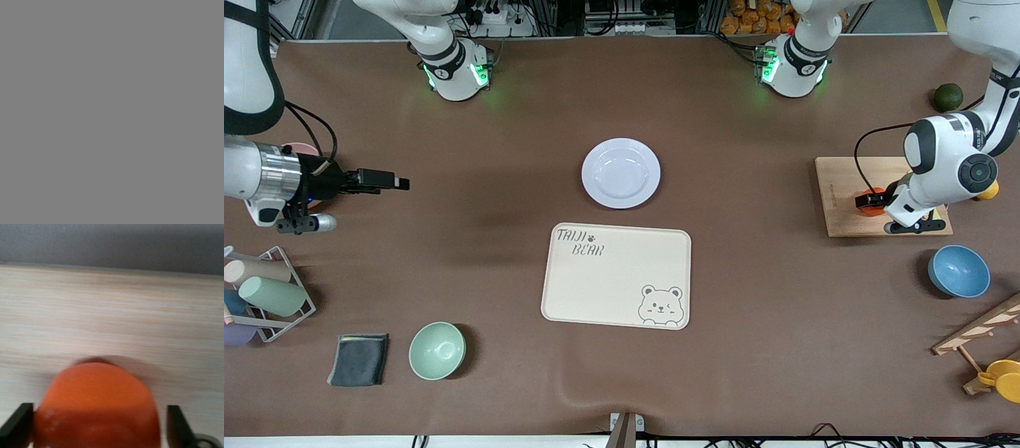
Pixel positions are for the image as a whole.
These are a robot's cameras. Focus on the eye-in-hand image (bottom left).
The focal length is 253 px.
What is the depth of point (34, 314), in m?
0.15
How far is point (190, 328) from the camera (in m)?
0.15
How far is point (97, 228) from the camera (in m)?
0.15
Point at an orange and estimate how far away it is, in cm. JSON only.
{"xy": [97, 421], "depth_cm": 12.4}
